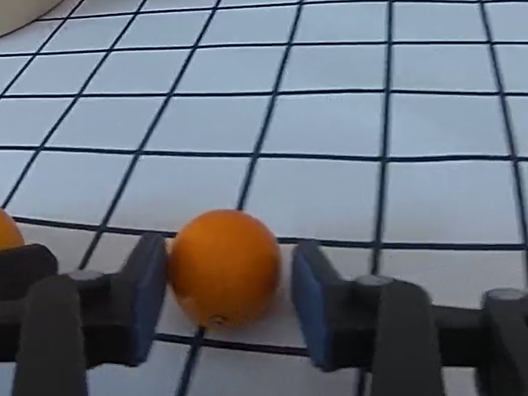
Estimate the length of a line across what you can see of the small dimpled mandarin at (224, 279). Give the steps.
True span ≈ 2.9 cm
Opposite edges: (224, 209), (224, 325)
Apparent span = 325 - 209 = 116 px
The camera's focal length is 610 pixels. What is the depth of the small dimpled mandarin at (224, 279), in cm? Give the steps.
Depth = focal length · true span / apparent span = 610 · 2.9 / 116 = 15.2 cm
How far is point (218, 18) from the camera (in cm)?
32.3
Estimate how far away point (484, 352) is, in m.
0.082
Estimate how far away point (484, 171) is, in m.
0.198
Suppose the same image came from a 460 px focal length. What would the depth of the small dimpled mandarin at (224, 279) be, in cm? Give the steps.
Depth = focal length · true span / apparent span = 460 · 2.9 / 116 = 11.5 cm
